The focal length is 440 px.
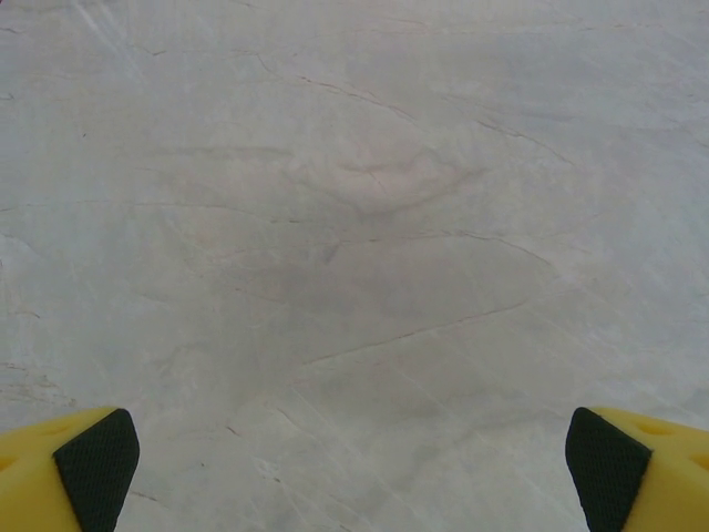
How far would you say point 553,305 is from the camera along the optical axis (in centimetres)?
18.6

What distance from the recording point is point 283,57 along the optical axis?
0.839 feet

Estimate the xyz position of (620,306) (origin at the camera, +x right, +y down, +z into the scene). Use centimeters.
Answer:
(11.5, 1.6, 18.2)

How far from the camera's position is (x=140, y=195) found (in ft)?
0.76

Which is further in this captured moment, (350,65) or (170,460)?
(350,65)

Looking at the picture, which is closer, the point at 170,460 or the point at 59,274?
the point at 170,460

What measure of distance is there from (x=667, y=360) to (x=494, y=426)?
75 mm

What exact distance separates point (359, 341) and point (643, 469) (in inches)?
4.93

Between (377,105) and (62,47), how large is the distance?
0.22 meters

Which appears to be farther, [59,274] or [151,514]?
[59,274]

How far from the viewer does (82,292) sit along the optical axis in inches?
8.44

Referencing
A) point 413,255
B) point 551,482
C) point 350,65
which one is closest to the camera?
point 551,482

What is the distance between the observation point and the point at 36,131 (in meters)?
0.26

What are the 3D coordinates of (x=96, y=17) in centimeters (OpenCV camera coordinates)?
(-16.9, -16.8, 28.9)

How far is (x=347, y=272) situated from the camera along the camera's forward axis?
20.2cm

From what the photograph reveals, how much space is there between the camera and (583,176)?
206 mm

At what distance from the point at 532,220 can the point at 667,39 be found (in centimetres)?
13.3

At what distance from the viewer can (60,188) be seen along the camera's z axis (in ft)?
0.79

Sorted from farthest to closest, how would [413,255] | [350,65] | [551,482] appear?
[350,65], [413,255], [551,482]

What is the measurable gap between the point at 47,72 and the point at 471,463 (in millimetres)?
330

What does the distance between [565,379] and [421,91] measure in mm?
160

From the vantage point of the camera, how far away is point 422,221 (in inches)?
8.15

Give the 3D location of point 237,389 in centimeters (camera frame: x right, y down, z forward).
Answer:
(-4.8, 5.3, 18.9)
